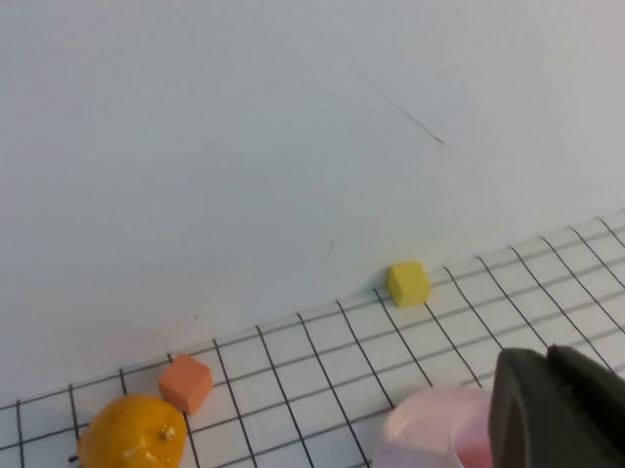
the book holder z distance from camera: no book holder in this image
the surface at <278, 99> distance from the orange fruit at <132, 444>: 29.9 centimetres
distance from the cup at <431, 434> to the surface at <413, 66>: 34.0 centimetres
